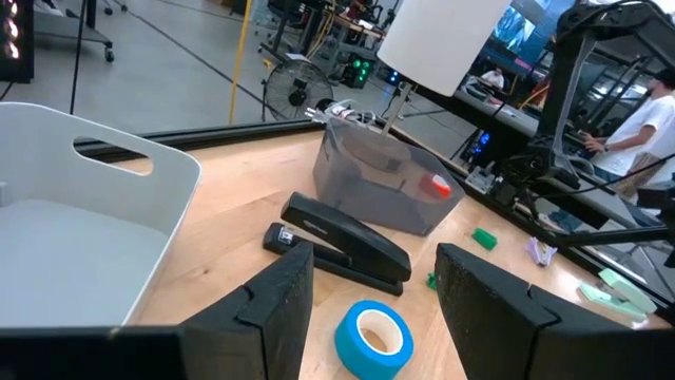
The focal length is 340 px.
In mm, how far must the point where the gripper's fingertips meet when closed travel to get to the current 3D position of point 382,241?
251

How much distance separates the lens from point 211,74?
133.60 inches

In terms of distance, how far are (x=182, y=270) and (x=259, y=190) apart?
0.160 m

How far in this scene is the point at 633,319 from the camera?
1.864 ft

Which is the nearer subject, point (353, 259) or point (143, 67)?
point (353, 259)

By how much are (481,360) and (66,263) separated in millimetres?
282

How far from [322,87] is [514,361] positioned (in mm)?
3015

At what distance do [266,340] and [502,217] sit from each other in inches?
29.11

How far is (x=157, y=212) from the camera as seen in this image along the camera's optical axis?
0.292 metres

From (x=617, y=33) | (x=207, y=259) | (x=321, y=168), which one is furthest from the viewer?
(x=617, y=33)

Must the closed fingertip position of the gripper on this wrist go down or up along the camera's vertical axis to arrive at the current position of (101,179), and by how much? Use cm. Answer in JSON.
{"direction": "up", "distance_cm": 3.0}

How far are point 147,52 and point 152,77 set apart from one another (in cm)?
62.4

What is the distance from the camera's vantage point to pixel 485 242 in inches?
22.07

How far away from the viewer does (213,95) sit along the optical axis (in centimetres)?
298.6

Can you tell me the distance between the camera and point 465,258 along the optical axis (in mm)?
92

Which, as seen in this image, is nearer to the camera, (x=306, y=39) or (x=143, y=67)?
(x=143, y=67)

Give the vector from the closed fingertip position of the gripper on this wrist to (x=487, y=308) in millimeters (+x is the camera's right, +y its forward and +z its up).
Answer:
(22, -35, -6)

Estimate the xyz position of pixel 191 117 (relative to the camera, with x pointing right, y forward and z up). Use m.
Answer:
(-1.088, 2.486, 0.556)

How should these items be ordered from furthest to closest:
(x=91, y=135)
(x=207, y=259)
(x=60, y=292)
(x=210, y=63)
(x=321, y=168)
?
(x=210, y=63) → (x=321, y=168) → (x=207, y=259) → (x=91, y=135) → (x=60, y=292)

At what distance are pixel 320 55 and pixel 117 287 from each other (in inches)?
185.15

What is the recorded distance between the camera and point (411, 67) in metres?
0.572

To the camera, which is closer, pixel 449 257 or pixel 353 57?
pixel 449 257

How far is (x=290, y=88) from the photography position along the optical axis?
2.904 metres

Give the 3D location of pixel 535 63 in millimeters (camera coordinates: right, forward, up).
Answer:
(838, 1455, 558)

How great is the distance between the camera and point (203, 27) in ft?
14.941

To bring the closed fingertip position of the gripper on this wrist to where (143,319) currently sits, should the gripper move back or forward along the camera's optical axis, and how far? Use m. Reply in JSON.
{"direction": "forward", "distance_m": 0.123}

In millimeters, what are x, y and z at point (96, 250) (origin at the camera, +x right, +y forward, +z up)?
(-188, 261, -44)
